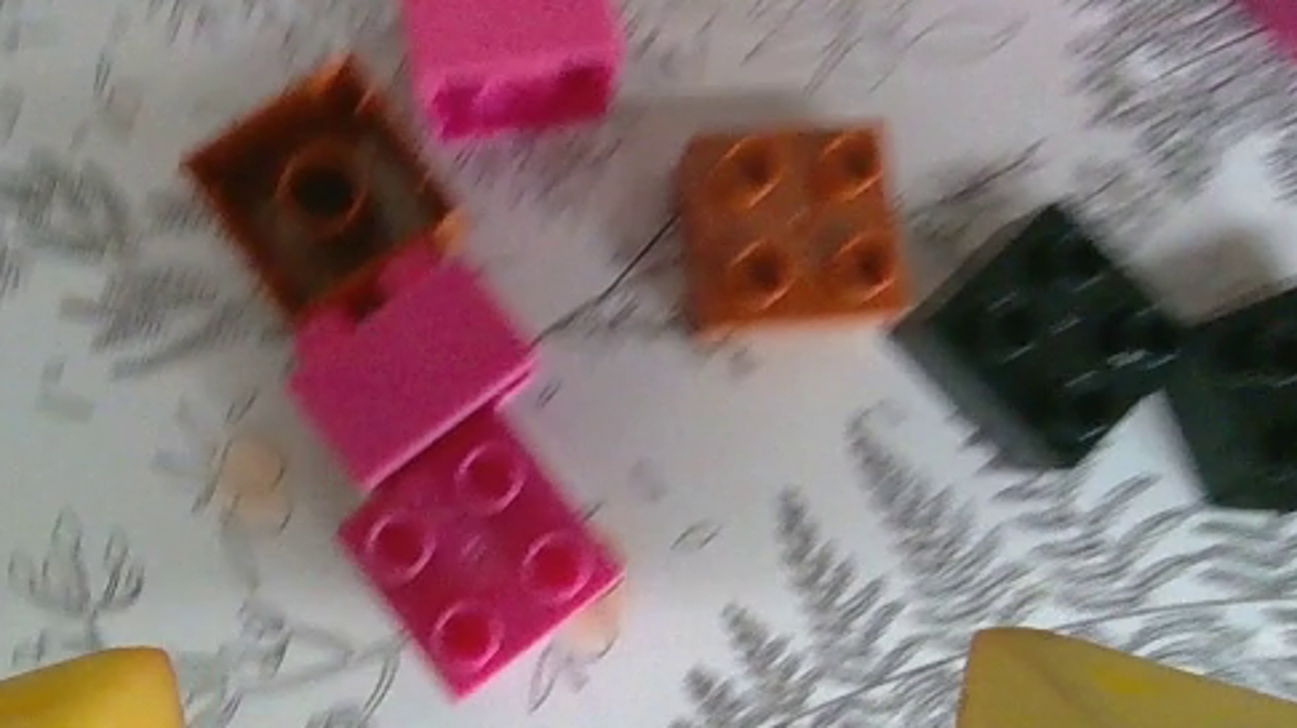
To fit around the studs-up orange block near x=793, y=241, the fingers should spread 3.3 centimetres.
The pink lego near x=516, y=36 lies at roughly 15.3 centimetres from the camera.
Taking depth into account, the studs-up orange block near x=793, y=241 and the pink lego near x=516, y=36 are 5.2 centimetres apart.
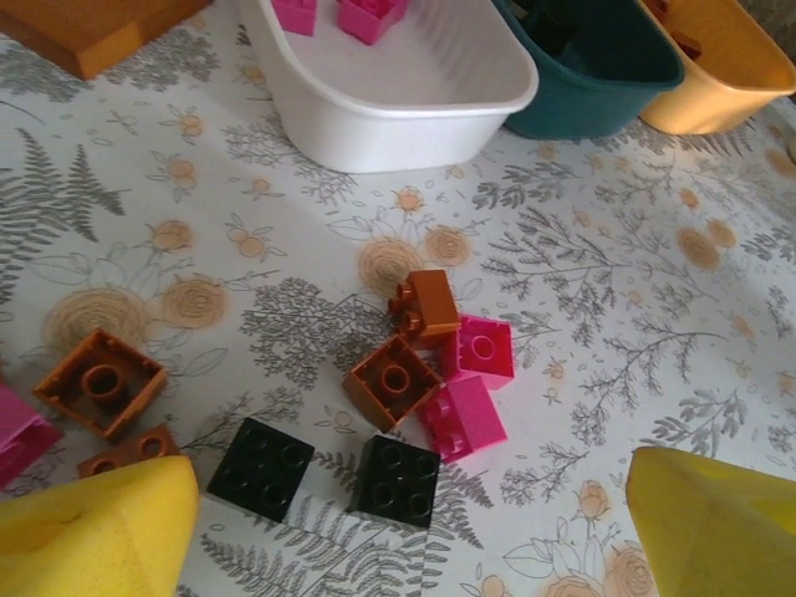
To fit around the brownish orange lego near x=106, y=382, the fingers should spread 3.5 centimetres.
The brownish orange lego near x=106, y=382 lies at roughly 19.0 centimetres from the camera.
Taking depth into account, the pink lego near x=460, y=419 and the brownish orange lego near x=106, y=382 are 14.5 centimetres apart.
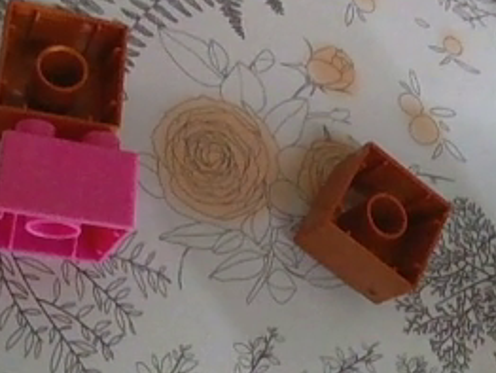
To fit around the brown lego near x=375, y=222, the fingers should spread 3.5 centimetres.
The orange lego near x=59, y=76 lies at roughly 19.4 centimetres from the camera.
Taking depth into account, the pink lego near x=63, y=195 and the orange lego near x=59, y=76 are 4.3 centimetres apart.
